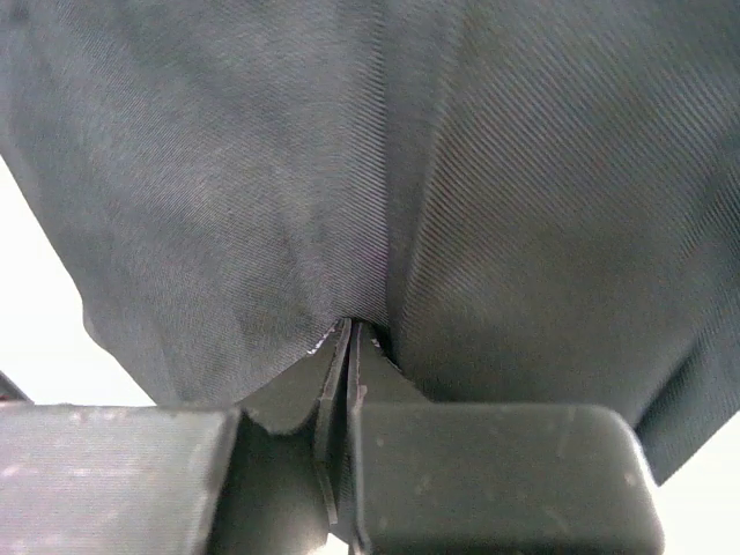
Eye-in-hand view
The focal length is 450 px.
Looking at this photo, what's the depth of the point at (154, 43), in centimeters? That's 14.1 centimeters.
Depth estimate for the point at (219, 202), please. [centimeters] Close to 15.4 centimeters.
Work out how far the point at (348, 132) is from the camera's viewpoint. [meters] 0.127 meters from the camera.
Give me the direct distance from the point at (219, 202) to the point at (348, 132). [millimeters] 55 millimeters
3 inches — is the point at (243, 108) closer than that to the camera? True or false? False.
